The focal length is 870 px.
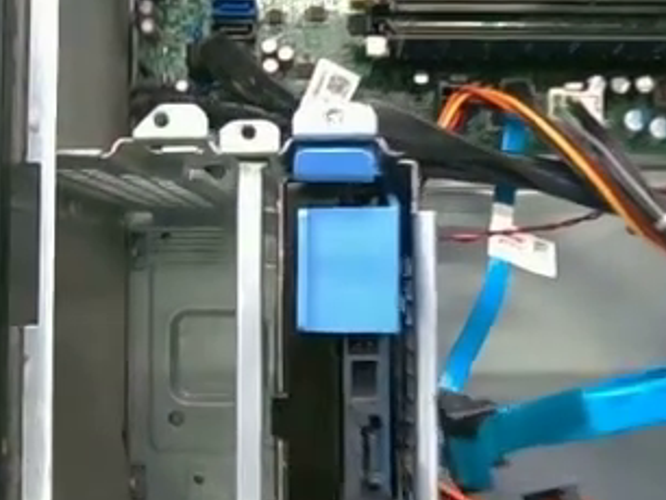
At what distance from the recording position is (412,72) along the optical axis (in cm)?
31.8

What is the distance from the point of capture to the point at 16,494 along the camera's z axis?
0.554 feet

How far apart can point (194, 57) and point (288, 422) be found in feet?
0.509

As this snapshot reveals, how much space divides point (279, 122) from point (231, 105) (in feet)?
0.055

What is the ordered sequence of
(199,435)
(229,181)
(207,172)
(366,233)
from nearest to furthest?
1. (366,233)
2. (207,172)
3. (229,181)
4. (199,435)

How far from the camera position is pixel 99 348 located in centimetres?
28.9

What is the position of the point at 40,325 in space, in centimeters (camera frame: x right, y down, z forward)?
(-5.7, 1.5, 17.2)

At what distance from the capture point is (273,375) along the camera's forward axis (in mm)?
188

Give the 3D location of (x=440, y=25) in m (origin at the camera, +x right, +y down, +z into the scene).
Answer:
(0.039, -0.082, 0.312)

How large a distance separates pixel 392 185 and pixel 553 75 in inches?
6.01

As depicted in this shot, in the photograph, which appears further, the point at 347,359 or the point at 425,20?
the point at 425,20

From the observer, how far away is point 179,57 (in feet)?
1.059

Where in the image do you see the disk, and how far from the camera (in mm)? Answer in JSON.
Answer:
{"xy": [368, 438], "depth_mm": 184}

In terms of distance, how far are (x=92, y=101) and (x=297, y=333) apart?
0.124 metres

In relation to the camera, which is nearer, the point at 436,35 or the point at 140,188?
the point at 140,188

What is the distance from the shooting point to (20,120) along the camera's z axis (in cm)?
17.0

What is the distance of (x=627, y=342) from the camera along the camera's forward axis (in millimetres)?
337

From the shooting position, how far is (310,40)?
12.71 inches
